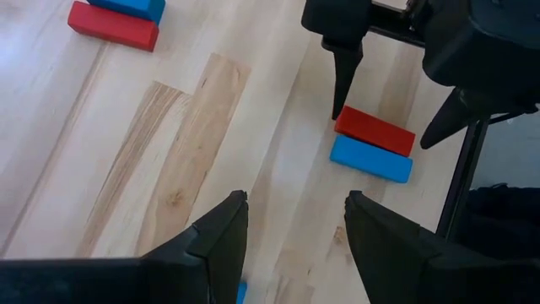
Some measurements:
Input: For alignment with the red block @ <98, 22>, what lateral step should the arm take?
Output: 17.2 centimetres left
Input: How far must I translate sideways so my jaws align with the blue block @ <355, 154>?
Output: 6.8 centimetres right
Input: In the end effector frame, what up/down move lines me up with the red block @ <98, 22>?
Output: 8.5 centimetres up
Input: How far back from the lens is the red block @ <98, 22>?
Output: Approx. 25.0 centimetres
